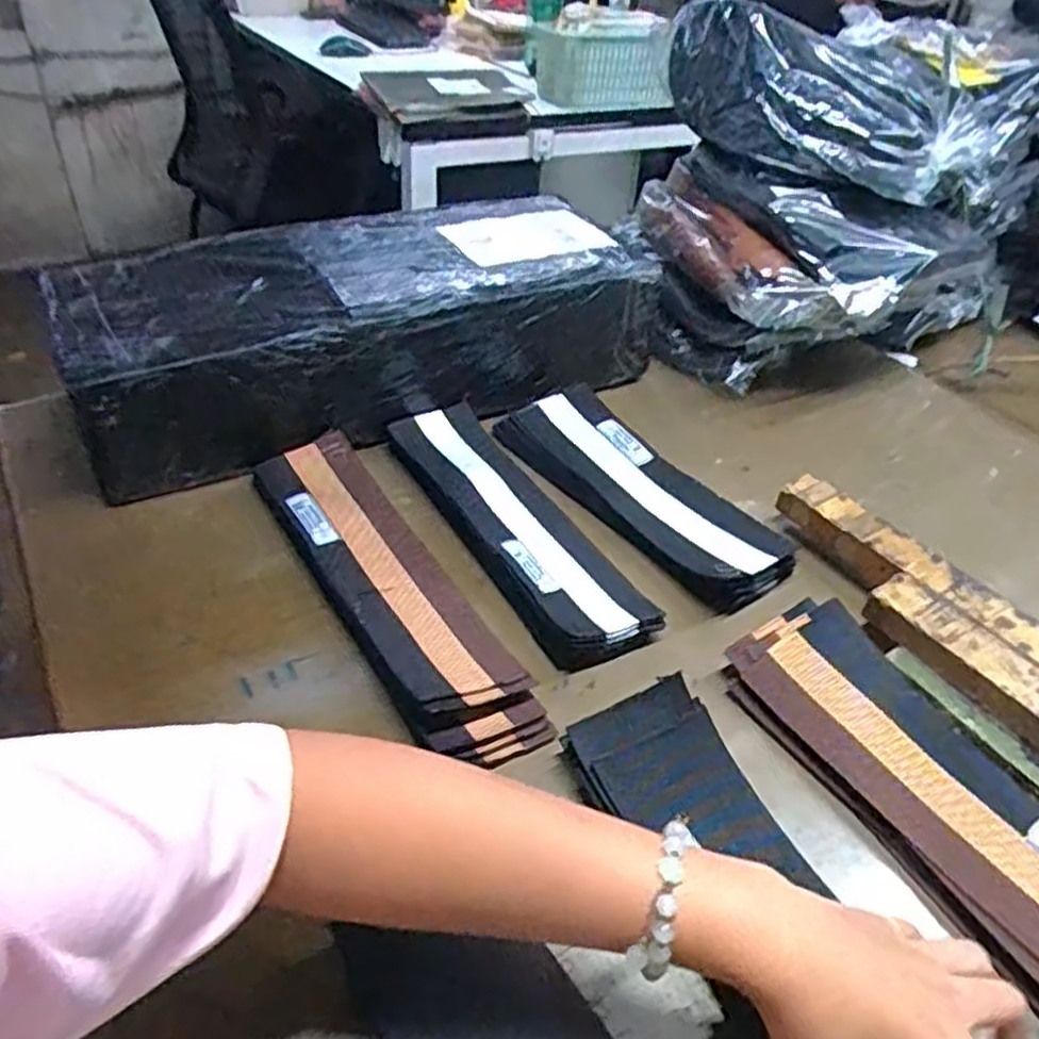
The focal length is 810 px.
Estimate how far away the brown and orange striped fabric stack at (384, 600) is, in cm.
58.3
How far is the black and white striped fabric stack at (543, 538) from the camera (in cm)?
64.6
